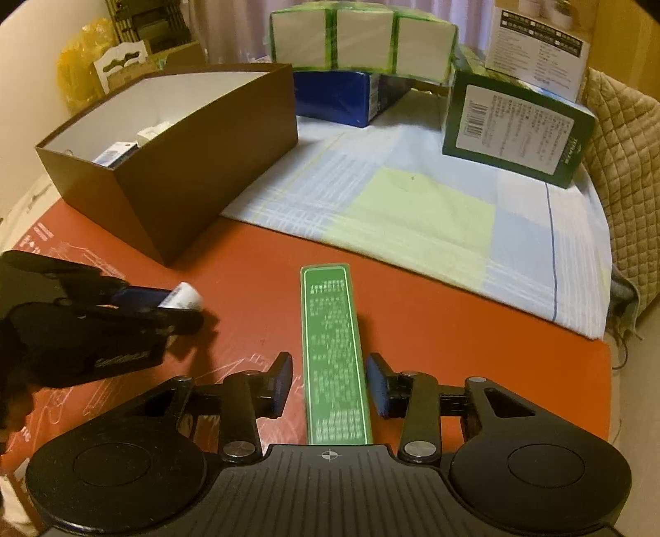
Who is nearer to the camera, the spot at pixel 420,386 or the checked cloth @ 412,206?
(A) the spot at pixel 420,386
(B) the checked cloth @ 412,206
(A)
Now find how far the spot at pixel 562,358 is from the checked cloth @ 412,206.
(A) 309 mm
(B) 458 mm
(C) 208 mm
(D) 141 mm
(C)
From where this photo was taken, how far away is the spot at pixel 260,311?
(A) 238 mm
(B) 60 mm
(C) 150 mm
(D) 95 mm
(A)
